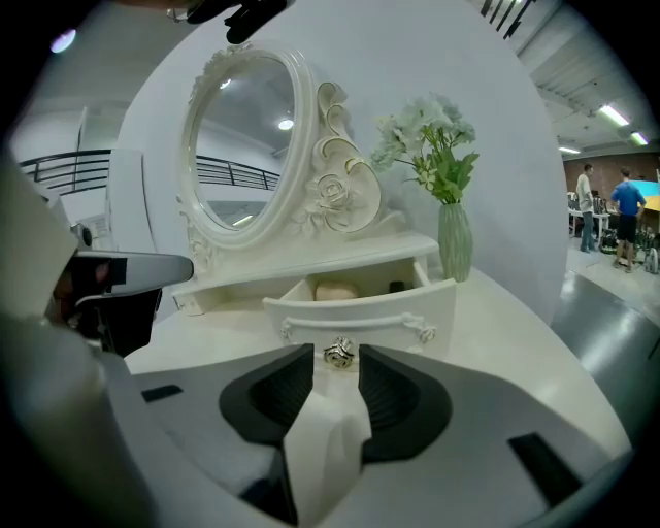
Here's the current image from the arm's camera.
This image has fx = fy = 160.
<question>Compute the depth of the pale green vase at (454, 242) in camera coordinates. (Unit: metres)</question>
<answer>0.197</answer>
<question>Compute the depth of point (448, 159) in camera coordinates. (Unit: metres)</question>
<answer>0.153</answer>
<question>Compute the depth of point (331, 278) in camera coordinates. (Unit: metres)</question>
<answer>0.205</answer>
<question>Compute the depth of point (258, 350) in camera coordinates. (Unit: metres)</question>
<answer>0.199</answer>
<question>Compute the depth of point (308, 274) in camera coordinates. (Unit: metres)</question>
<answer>0.202</answer>
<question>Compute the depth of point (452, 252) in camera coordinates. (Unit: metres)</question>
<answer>0.204</answer>
